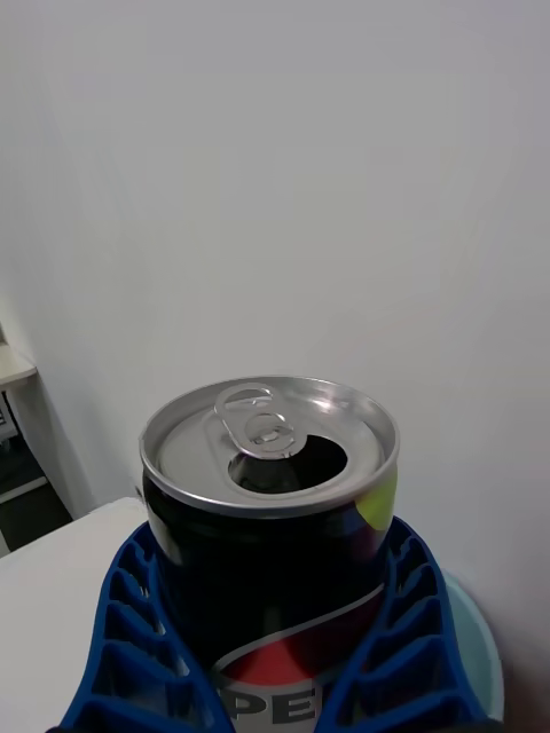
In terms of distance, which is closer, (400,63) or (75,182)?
(400,63)

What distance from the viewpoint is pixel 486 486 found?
22.7 centimetres

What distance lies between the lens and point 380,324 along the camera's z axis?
0.248 metres

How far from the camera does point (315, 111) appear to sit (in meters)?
0.239

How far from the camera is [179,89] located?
0.331 metres

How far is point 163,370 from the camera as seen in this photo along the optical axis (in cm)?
53.0

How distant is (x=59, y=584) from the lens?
2.080 ft

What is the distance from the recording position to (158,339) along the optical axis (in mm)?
513

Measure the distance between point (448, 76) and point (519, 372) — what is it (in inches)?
5.00

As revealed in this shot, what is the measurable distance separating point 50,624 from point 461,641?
1.742 ft

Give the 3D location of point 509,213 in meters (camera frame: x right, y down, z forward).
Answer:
(0.096, -0.063, 0.179)

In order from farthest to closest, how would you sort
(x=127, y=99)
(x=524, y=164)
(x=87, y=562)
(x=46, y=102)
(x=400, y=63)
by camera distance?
(x=87, y=562)
(x=46, y=102)
(x=127, y=99)
(x=400, y=63)
(x=524, y=164)

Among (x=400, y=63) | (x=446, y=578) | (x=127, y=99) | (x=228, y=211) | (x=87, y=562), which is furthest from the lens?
(x=87, y=562)

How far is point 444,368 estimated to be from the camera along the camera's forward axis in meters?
0.225

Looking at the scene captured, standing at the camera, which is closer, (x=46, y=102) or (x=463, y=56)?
(x=463, y=56)

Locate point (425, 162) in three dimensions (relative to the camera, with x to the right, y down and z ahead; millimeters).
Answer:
(69, -93, 199)

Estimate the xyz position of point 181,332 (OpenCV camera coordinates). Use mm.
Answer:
(-89, -38, 455)

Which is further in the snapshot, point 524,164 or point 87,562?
point 87,562

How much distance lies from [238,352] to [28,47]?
1.654ft

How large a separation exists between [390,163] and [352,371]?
0.389 feet

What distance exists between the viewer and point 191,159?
0.344 metres

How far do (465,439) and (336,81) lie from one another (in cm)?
19.2

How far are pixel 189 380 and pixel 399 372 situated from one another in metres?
0.278
